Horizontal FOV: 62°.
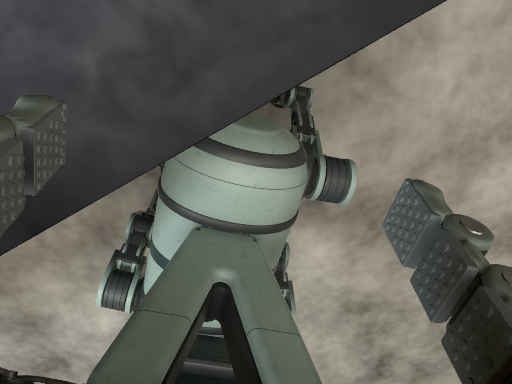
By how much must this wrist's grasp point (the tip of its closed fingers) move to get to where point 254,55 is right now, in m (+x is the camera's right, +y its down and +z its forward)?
(0.004, -0.123, 0.259)

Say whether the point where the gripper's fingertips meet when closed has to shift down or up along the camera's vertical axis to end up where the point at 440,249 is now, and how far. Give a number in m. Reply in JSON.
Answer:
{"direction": "down", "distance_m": 0.025}

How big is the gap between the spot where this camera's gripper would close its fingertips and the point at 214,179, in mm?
531

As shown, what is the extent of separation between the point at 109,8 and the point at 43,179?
1.012 feet

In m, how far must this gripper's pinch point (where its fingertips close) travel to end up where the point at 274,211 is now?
0.576

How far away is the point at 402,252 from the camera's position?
14.4 cm

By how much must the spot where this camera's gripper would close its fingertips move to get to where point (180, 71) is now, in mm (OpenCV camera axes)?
(-68, -109, 265)

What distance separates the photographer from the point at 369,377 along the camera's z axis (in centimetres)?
205.4

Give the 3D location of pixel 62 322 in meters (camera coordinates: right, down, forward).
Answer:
(-0.822, 0.555, 1.807)

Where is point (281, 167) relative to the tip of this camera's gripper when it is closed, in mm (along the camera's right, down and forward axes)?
(47, -32, 539)

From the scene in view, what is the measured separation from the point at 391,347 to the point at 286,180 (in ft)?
5.081

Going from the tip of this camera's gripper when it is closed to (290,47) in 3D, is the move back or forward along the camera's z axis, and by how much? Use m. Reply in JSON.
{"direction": "forward", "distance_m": 0.256}

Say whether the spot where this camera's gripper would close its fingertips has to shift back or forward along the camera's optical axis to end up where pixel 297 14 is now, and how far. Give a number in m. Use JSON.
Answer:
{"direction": "forward", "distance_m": 0.240}

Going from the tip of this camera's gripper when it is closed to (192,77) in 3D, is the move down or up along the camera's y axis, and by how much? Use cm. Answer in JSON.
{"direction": "up", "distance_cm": 10.4}

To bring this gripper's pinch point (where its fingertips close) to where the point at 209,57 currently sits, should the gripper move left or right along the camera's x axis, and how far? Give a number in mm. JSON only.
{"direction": "left", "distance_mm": 39}

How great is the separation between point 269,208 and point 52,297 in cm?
138.6

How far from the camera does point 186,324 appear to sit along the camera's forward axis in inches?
21.24

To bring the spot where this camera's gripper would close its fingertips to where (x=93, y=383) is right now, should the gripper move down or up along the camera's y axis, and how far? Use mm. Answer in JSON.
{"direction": "down", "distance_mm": 207}

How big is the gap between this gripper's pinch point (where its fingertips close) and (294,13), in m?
0.289

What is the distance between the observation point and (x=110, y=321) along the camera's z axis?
181.1cm
